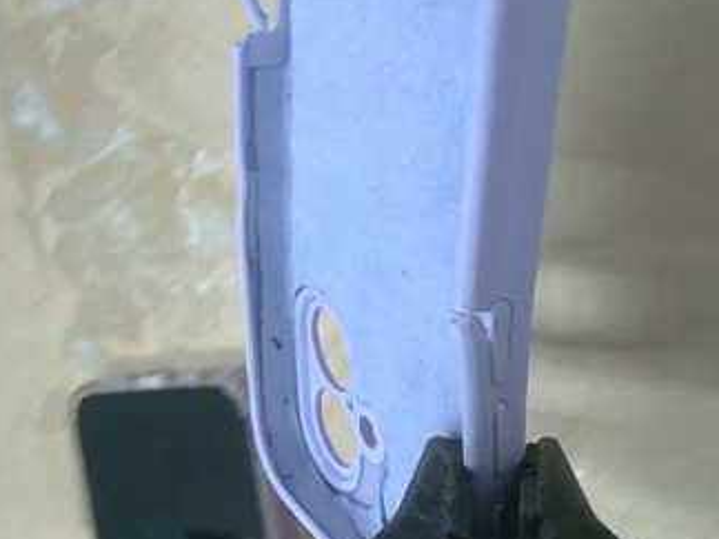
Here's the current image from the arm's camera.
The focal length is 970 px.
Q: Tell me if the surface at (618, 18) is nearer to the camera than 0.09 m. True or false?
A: False.
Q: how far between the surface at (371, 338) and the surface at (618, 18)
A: 0.086 m.
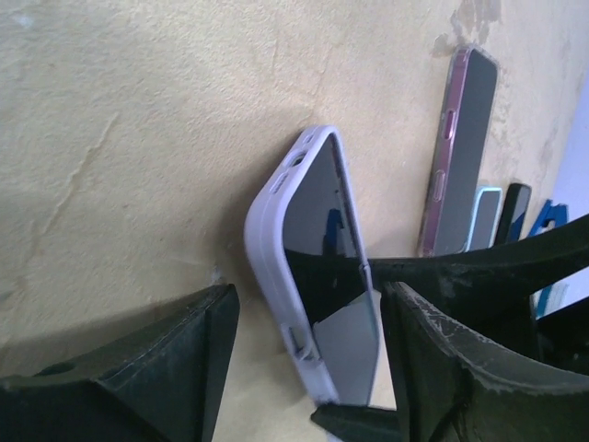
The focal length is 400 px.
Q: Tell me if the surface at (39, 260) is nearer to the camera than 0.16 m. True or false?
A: True.
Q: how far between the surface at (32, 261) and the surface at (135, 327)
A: 0.038 m.
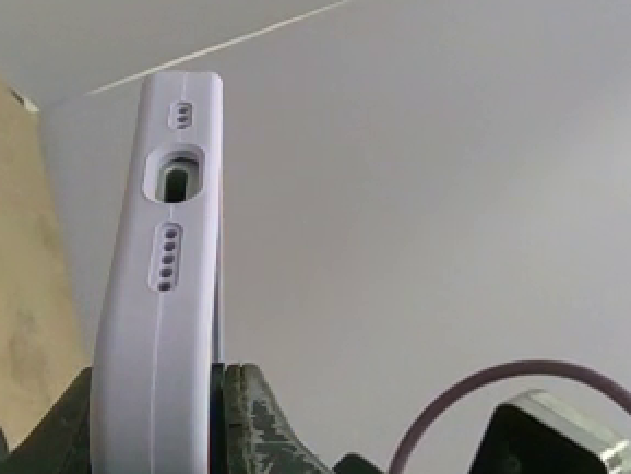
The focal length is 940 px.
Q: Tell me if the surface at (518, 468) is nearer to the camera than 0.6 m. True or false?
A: True.
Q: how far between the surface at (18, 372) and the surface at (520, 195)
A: 0.486 m.
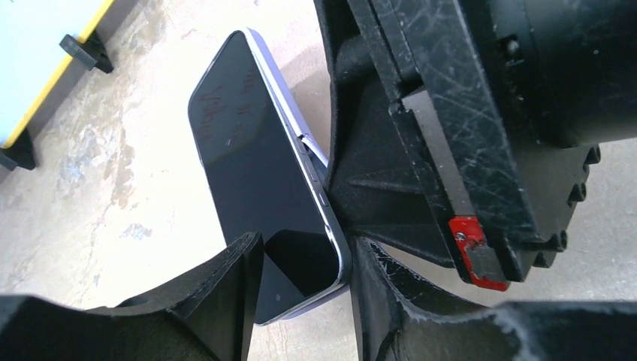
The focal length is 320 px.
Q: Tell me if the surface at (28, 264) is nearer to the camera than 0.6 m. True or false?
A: True.
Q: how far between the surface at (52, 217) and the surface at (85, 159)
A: 0.077 m.
